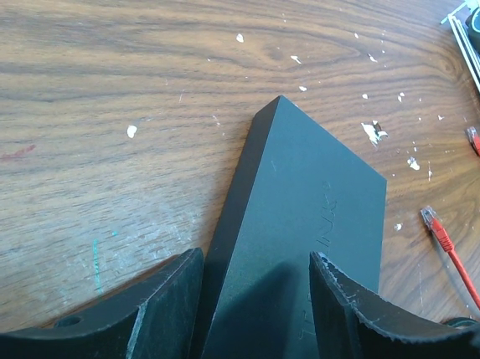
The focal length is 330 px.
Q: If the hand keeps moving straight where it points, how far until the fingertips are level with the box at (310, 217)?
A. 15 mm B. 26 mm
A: B. 26 mm
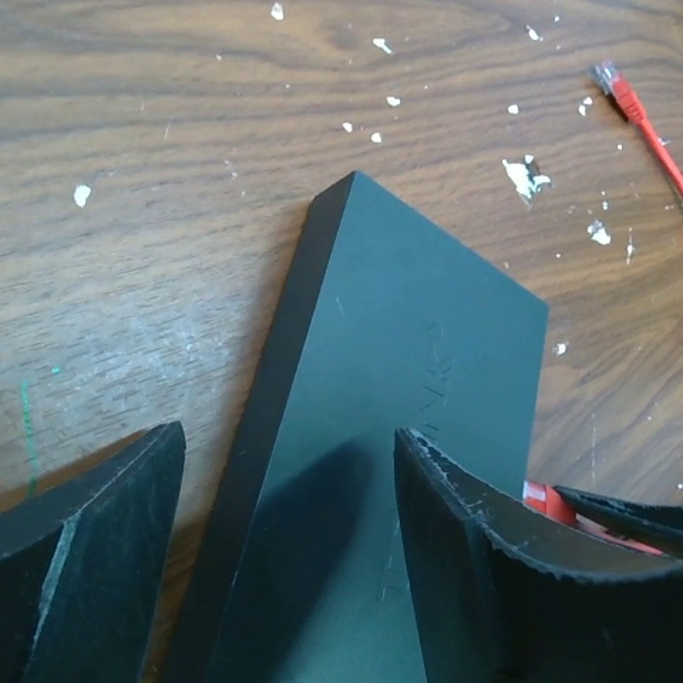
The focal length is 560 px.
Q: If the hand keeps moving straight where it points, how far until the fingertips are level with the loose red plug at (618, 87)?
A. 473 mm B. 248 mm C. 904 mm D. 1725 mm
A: B. 248 mm
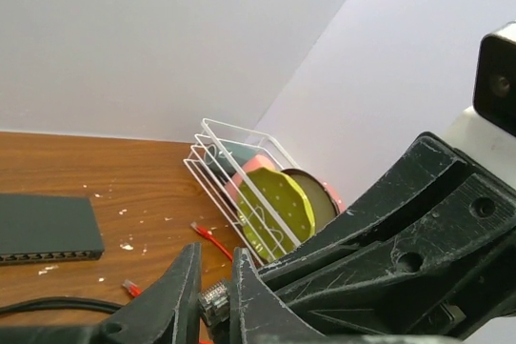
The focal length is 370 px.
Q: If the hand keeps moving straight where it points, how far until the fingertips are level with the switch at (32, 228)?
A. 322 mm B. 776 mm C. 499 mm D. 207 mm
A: D. 207 mm
